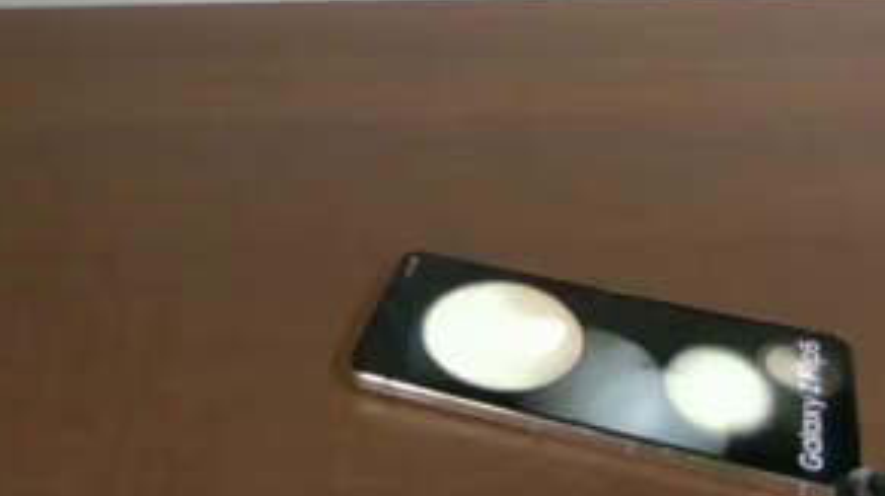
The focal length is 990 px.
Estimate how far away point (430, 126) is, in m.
0.494
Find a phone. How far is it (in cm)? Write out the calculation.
Location: (637, 375)
Edge pixels: (374, 311), (857, 423)
Apparent span = sqrt((857 - 374)^2 + (423 - 311)^2) = 496 px
Actual span: about 16.6 cm
Distance = focal length * actual span / apparent span = 990 * 16.6 / 496 = 33.1 cm
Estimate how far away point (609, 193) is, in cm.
44.0
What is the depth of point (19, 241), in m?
0.419
